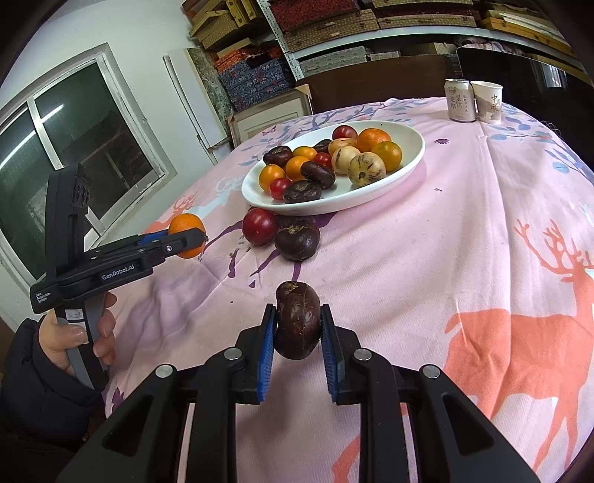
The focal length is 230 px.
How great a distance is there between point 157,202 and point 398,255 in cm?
139.5

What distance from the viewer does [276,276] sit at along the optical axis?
0.676ft

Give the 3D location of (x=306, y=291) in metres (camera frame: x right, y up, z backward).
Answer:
(0.004, -0.019, -0.115)

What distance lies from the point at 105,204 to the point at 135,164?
12.31 inches

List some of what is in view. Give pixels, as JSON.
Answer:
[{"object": "plate", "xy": [408, 164]}]

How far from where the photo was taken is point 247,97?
53.06 inches

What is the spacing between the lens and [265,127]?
1319 mm

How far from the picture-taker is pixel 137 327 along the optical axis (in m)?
0.220

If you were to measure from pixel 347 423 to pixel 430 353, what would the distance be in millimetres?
61

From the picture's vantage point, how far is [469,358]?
0.093 m

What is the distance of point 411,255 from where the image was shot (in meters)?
0.166

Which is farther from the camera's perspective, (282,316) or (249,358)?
(282,316)

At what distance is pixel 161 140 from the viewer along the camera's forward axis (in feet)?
3.636

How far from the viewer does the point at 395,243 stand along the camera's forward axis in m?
0.183

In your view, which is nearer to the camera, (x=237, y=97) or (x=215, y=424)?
(x=215, y=424)

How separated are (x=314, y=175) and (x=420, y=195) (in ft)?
0.386

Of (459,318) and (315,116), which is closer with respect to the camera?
(459,318)

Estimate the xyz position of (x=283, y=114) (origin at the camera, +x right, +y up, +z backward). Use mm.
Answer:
(-95, 848, -1216)
